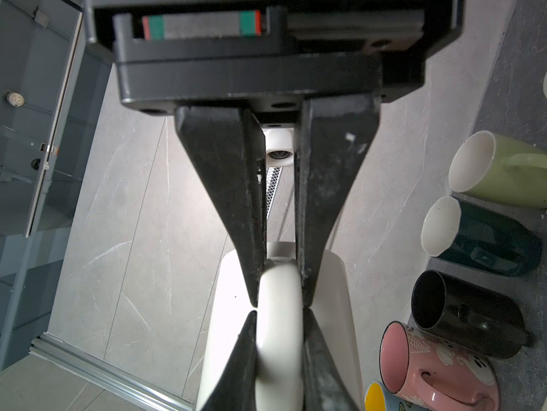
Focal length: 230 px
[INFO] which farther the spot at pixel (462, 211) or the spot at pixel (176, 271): spot at pixel (176, 271)
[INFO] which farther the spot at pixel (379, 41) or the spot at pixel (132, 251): spot at pixel (132, 251)
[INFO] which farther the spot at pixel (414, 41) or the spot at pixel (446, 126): spot at pixel (446, 126)
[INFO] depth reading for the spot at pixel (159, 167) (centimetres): 64.9
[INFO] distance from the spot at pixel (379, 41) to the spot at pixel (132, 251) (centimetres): 76.5
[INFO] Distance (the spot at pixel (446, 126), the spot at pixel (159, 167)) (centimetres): 74.3
